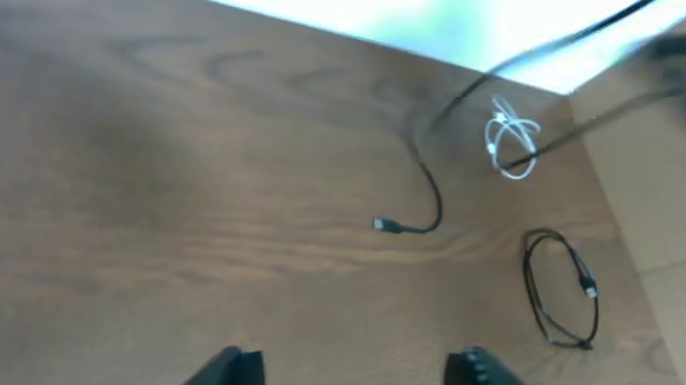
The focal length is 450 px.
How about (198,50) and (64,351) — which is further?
(198,50)

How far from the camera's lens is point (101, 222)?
1.285 feet

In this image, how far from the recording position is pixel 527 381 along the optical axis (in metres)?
0.580

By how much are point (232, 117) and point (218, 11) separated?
0.487 feet

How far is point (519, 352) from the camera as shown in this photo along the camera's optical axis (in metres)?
0.593

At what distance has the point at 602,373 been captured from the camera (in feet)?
2.199

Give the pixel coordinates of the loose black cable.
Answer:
(438, 205)

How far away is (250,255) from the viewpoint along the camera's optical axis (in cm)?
45.1

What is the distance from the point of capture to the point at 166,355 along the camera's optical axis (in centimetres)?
37.4

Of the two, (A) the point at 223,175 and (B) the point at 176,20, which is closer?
(A) the point at 223,175

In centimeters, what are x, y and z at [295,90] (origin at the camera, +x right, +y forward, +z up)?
(-5.9, 57.3, 12.7)

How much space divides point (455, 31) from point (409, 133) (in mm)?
199

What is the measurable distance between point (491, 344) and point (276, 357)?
30.1 centimetres

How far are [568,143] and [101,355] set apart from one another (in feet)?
2.937

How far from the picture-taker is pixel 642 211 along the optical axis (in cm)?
85.8

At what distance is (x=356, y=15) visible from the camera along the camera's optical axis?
25.38 inches

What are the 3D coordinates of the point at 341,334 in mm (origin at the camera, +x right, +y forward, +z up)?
(-1, 467, -149)

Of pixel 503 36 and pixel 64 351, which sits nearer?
pixel 64 351
